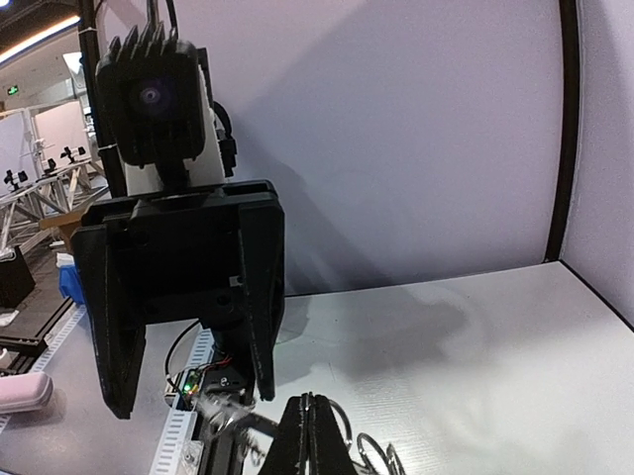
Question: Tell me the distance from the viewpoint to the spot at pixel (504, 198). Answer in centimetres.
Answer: ~67.6 centimetres.

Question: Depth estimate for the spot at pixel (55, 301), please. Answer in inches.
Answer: ~83.3 inches.

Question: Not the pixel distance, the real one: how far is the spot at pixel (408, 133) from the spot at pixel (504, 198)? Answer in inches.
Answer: ~11.0 inches.

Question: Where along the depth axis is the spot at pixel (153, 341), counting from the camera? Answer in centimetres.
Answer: ~59.3 centimetres.

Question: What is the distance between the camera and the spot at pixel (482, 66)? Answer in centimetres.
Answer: ~55.5 centimetres.

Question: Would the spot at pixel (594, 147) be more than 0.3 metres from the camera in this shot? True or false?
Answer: True.

